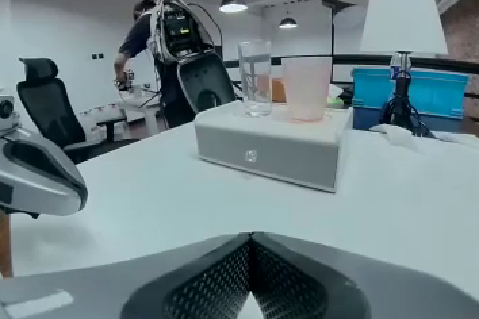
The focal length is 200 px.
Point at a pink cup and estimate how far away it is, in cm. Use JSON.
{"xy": [306, 75], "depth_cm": 28.4}
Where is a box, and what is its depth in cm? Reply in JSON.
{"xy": [276, 148], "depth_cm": 27.4}
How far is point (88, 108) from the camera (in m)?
2.884
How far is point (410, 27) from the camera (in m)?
0.339
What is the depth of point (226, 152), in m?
0.327
